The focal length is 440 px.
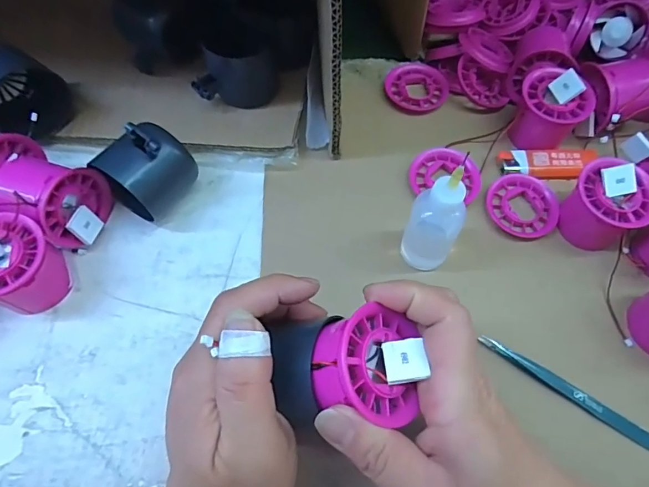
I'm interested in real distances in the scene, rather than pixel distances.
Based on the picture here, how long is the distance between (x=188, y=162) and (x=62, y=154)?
0.116 metres

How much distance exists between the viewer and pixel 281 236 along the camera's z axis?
34.5 cm

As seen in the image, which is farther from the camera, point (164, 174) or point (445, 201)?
point (164, 174)

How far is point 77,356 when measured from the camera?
30.6cm

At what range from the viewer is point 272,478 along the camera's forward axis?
0.645 ft

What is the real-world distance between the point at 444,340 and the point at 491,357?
119 mm

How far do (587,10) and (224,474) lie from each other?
44.4 cm

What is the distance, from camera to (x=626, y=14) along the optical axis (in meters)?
0.372

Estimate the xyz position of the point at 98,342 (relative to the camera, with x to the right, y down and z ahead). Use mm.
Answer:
(-151, 67, 311)

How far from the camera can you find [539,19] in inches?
15.26

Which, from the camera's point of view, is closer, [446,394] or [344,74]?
[446,394]

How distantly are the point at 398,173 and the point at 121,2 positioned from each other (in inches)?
10.89

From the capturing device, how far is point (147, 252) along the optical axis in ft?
1.110

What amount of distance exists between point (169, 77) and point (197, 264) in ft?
0.595

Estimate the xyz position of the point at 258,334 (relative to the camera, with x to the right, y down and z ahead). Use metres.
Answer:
(-0.029, 0.040, 0.197)

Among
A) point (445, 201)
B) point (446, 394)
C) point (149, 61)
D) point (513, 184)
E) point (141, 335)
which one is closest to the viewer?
point (446, 394)

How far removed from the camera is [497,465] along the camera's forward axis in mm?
177

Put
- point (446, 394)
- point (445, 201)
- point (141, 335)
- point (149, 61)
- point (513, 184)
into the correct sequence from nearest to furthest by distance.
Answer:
point (446, 394)
point (445, 201)
point (141, 335)
point (513, 184)
point (149, 61)

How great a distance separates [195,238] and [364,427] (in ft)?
0.686

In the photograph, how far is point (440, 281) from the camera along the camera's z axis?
0.314 meters

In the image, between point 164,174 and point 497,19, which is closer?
point 164,174

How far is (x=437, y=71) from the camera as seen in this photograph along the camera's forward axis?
0.395 meters

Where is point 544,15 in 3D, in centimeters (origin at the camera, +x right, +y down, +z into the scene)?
(20.1, -20.8, 38.5)
